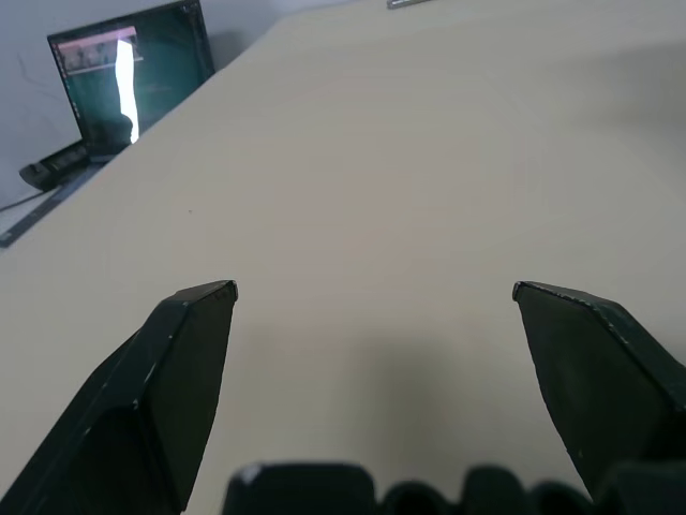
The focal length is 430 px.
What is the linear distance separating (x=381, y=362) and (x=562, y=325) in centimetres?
5.6

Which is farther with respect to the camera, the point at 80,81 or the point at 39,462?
the point at 80,81

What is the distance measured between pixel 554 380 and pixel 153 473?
0.247ft

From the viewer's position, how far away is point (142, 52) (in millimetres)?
802

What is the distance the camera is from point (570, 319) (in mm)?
80

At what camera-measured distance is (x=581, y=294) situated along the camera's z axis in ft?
0.266

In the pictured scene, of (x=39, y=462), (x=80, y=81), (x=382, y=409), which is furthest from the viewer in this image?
(x=80, y=81)

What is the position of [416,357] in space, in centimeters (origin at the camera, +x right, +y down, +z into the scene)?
(2.1, 2.8, 12.2)

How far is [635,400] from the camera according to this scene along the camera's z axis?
0.063 meters

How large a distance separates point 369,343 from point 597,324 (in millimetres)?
71

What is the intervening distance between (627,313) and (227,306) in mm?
80

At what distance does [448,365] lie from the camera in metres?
0.116

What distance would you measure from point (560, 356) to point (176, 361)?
0.071m

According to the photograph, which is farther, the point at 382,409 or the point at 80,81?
the point at 80,81

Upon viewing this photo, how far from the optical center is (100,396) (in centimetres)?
5.9

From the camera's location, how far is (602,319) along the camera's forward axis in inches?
2.81

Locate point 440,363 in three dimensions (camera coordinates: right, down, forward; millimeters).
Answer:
(27, 29, 118)

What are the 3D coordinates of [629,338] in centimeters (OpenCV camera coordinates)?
(4.6, 1.3, 6.7)

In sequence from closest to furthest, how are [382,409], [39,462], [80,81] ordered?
[39,462] → [382,409] → [80,81]

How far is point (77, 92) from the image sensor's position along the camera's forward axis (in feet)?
2.773

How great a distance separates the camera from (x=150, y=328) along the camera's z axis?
69 millimetres

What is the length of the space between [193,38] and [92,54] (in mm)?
212
